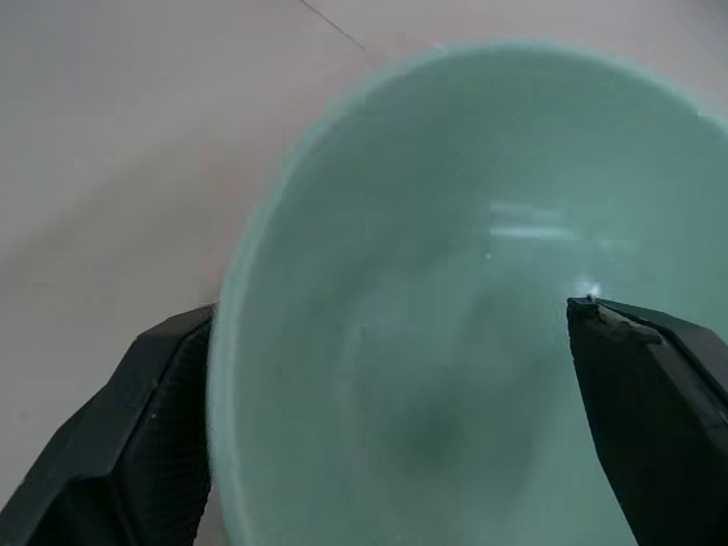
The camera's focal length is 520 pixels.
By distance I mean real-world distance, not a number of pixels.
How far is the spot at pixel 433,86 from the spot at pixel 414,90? 0.4 cm
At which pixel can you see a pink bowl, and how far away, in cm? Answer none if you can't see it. none
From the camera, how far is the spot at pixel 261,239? 7.1 cm
